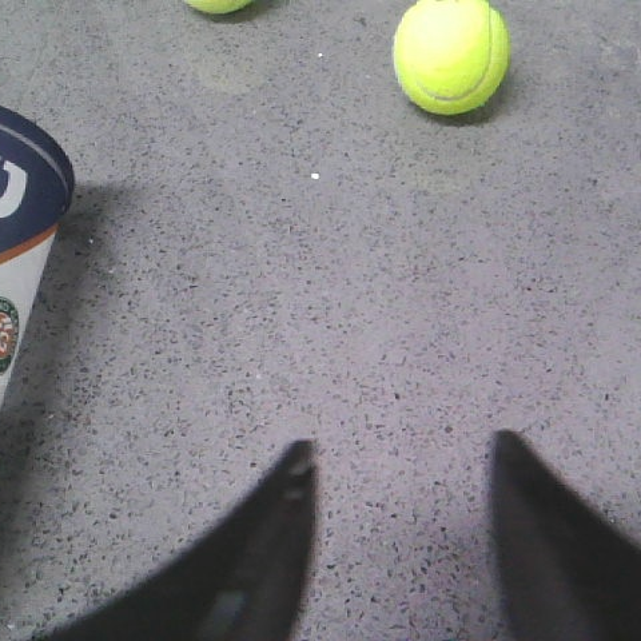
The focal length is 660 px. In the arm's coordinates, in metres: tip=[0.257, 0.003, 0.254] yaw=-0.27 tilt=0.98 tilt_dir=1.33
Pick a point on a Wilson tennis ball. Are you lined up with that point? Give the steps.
Wilson tennis ball: pixel (452, 43)
Where the gripper would land if lowered vertically: (434, 637)
Gap right in the image ≈ 0.019 m
Gap up in the image ≈ 0.282 m
Image right, in the arm's axes = (cos(yaw), sin(yaw)) = (cos(-0.27), sin(-0.27)) = (0.964, -0.267)
Image up, in the arm's axes = (-sin(yaw), cos(yaw)) = (0.267, 0.964)
Move = gap right × image right + gap up × image up = 0.019 × (0.964, -0.267) + 0.282 × (0.267, 0.964) = (0.094, 0.267) m
Goal = tip + move = (0.257, 0.003) + (0.094, 0.267) = (0.351, 0.270) m
Length of the move = √(0.094² + 0.267²) = 0.283 m
Lined up (within 0.02 m)? 0.283 ≥ 0.02, so no
